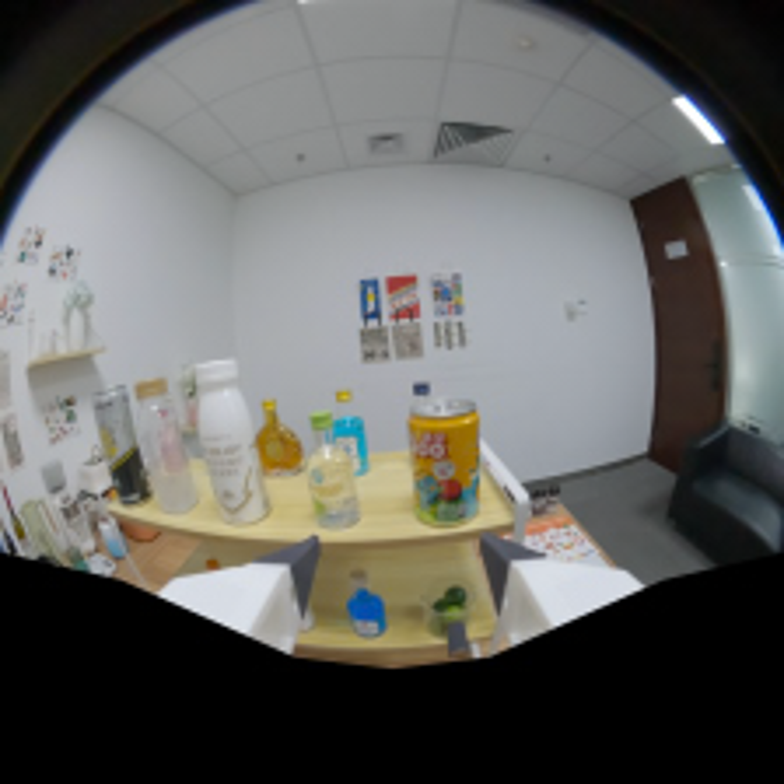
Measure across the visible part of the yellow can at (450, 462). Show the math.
True span ~ 4.7 cm
Edges: (414, 462), (477, 462)
Span in pixels = 477 - 414 = 63 px
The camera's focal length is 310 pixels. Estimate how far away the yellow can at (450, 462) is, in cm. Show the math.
Distance = focal length * true span / span in pixels = 310 * 4.7 / 63 = 23.1 cm
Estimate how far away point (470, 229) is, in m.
1.877
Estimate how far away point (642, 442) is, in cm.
215.0
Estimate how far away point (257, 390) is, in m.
2.068
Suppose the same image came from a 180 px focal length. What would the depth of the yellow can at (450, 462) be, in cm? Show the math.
Distance = focal length * true span / span in pixels = 180 * 4.7 / 63 = 13.4 cm
